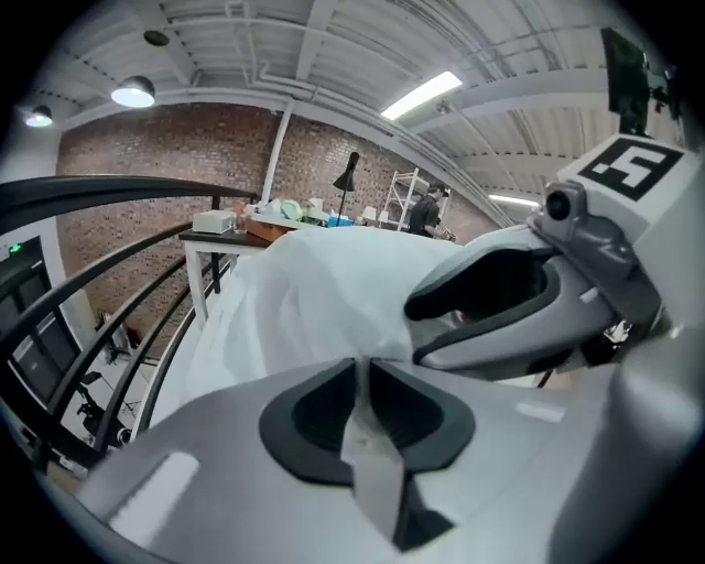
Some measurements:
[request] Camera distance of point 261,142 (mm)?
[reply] 1924 millimeters.
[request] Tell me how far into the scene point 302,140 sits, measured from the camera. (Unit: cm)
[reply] 213.0 centimeters.
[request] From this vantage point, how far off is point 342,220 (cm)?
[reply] 109.7 centimeters.
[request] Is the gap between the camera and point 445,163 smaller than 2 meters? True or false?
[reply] False.
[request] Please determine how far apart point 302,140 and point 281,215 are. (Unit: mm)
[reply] 2451 millimeters.
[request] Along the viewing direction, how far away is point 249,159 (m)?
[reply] 1.962 meters.
